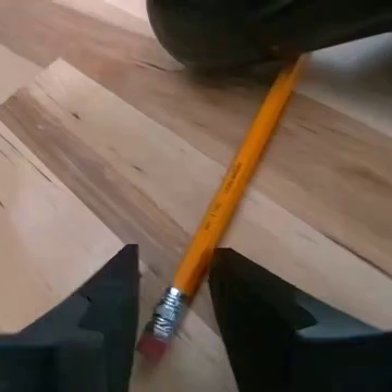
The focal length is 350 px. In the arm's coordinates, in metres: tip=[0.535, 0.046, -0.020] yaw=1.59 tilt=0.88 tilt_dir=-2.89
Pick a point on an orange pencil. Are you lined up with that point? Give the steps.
Orange pencil: pixel (232, 189)
Spot straight below the gripper: (180, 256)
Offset right in the image ≈ 0.018 m
Offset up in the image ≈ 0.011 m
Image right, in the arm's axes = (cos(yaw), sin(yaw)) = (cos(1.59), sin(1.59)) = (-0.019, 1.000)
Image up, in the arm's axes = (-sin(yaw), cos(yaw)) = (-1.000, -0.019)
Move = offset right · image right + offset up · image up = 0.018 · (-0.019, 1.000) + 0.011 · (-1.000, -0.019) = (-0.011, 0.018) m
Goal = tip + move = (0.535, 0.046) + (-0.011, 0.018) = (0.524, 0.064) m
Length of the move = √((-0.011)² + 0.018²) = 0.021 m
Lined up (within 0.02 m)? 0.021 ≥ 0.02, so no
